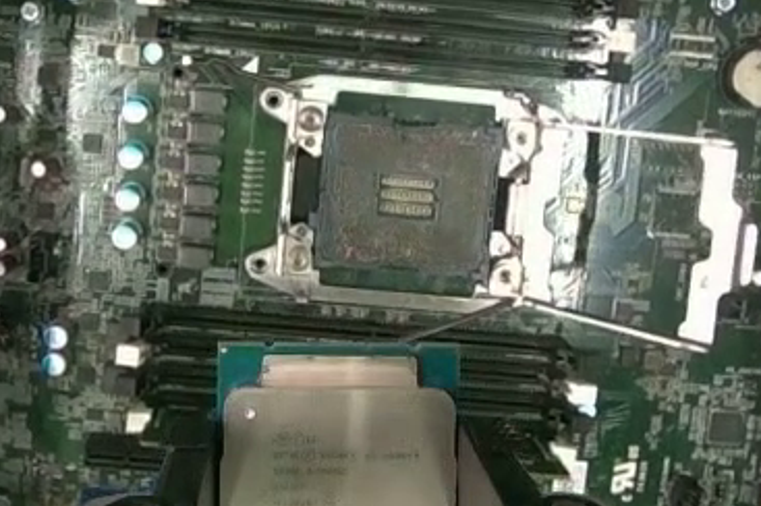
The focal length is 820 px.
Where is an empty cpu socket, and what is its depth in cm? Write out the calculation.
Pixel: (409, 195)
Edge pixels: (320, 186), (493, 205)
Apparent size = √((493 − 320)² + (205 − 186)²) = 174 px
Real size ≈ 5.9 cm
Depth = focal length × real size ÷ apparent size = 820 × 5.9 ÷ 174 = 27.8 cm
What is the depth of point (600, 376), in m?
0.286
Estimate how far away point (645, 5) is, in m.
0.276
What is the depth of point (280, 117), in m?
0.275
